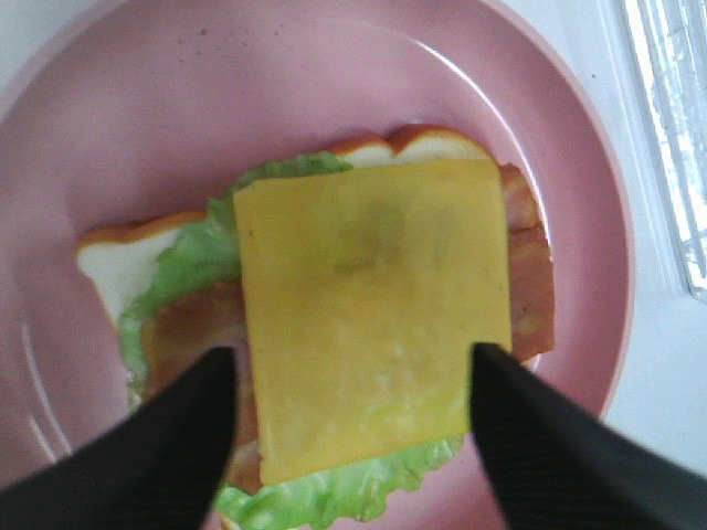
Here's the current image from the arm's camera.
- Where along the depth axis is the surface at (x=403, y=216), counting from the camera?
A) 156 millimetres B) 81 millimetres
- A) 156 millimetres
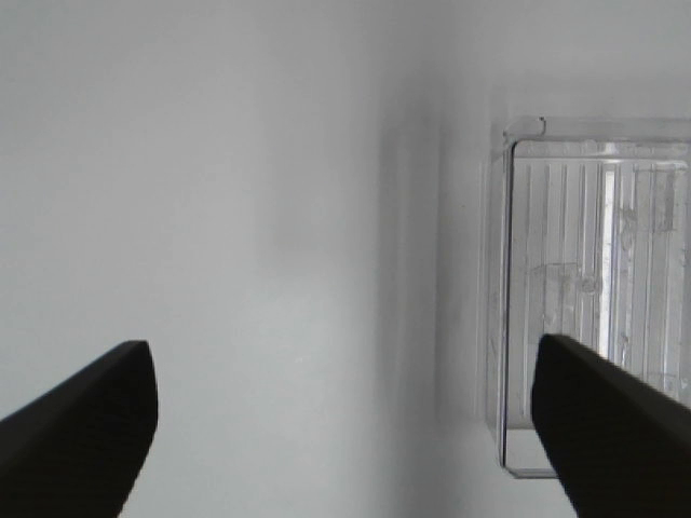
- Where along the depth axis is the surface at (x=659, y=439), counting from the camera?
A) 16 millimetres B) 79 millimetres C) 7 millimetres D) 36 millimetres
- B) 79 millimetres
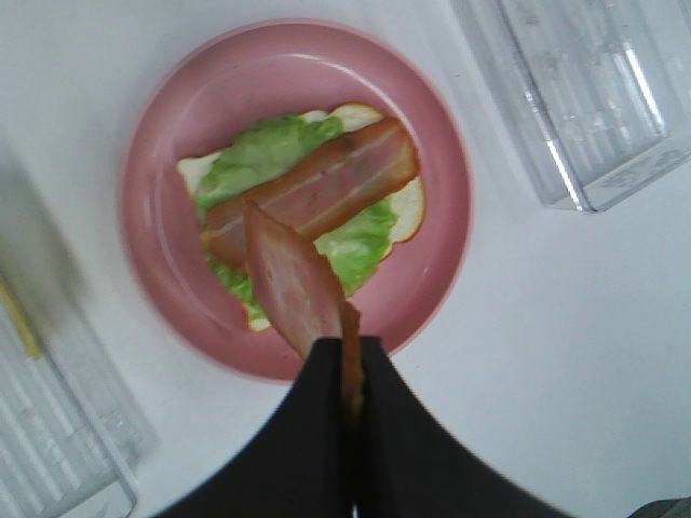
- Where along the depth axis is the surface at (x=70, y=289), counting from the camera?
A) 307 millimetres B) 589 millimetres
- A) 307 millimetres
